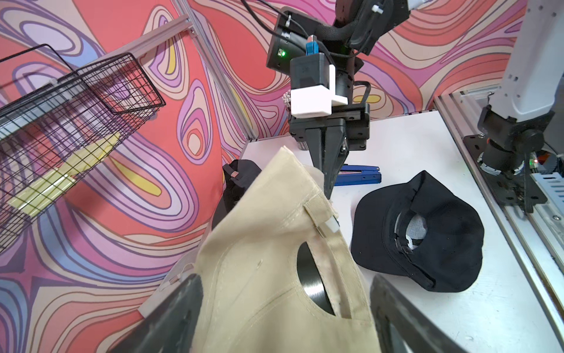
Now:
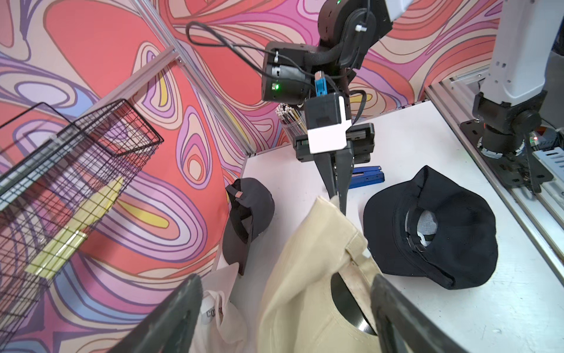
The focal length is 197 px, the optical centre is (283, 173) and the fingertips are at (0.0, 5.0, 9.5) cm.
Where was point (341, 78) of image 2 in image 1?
[348, 58]
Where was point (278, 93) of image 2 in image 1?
[283, 60]
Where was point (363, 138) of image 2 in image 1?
[358, 120]
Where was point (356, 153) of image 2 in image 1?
[350, 137]
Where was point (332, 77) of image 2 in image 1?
[340, 55]
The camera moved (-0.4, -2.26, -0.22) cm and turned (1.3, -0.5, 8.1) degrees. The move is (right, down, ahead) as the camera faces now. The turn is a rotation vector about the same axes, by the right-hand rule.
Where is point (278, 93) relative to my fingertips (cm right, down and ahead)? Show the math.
Match in image 1: (283, 60)
Lens distortion: small, but non-square pixels can throw off triangulation
Depth ≈ 26.0 cm
Right of the camera ≈ -0.6 cm
Down from the camera ≈ -9.9 cm
From the fingertips = (right, down, depth) - fingertips = (-0.6, -9.9, 26.0) - (0.0, 5.0, 9.5) = (-0.6, -14.9, 16.5) cm
Would the fingertips close on that exact spot? no
